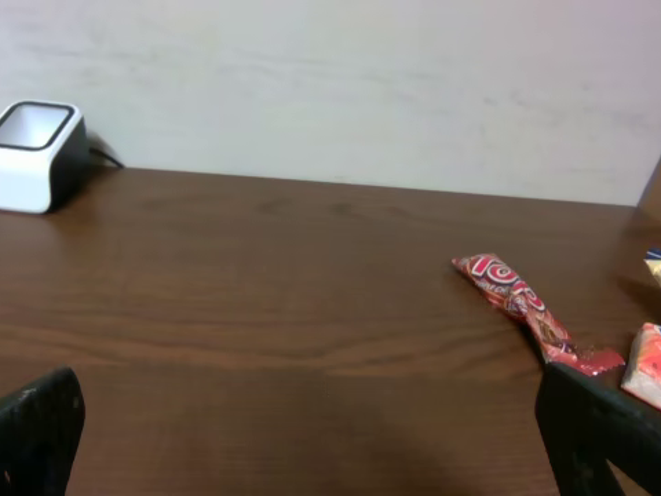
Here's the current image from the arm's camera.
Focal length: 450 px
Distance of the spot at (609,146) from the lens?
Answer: 633 mm.
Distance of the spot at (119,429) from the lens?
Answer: 260 mm.
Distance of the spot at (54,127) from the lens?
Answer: 463 mm.
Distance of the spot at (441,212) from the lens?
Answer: 575 mm.
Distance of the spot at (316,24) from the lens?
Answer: 514 mm.
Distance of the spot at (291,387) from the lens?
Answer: 307 mm.
